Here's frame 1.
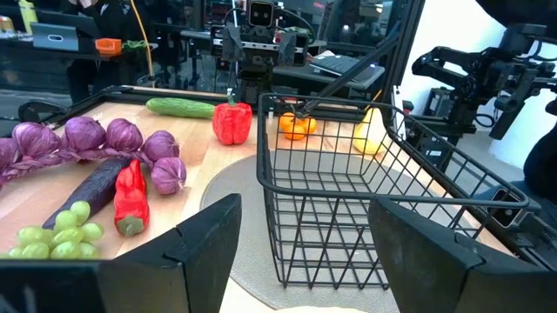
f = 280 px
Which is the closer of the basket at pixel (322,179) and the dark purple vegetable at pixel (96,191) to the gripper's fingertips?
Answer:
dark purple vegetable
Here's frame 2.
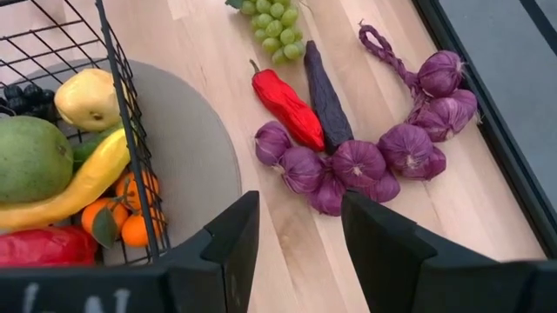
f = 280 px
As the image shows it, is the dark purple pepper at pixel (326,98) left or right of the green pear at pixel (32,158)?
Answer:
right
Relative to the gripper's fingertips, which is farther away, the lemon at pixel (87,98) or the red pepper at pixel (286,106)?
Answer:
lemon
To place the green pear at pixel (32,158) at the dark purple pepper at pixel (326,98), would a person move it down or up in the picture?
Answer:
up
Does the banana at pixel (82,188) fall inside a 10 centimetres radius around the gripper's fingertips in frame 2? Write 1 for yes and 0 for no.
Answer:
0
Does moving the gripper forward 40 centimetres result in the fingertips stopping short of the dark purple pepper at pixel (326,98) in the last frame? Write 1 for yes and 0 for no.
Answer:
0
